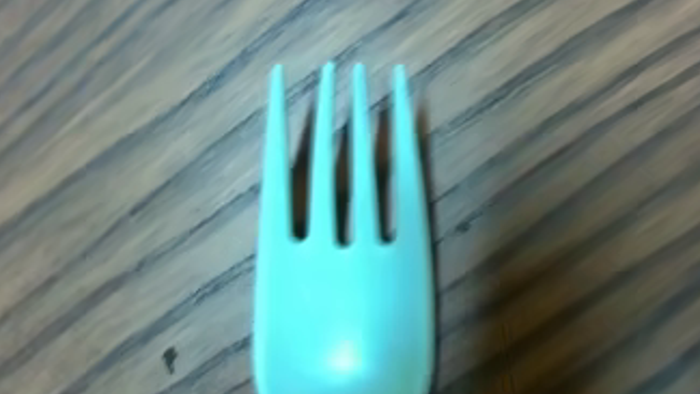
Is the separation between the point at x=388, y=349 and the camera under 7 cm?
Answer:
No.
Not the pixel distance, the real one: how far is the point at x=414, y=382 from the point at x=141, y=97?
Answer:
Roughly 5.9 cm in a straight line.
In this picture, how far from the camera is the point at x=403, y=175?
Answer:
Its depth is about 9.9 cm.
Checking: how far is the point at x=414, y=382 from my camera right now?
Answer:
The camera is 9.6 cm from the point at x=414, y=382.
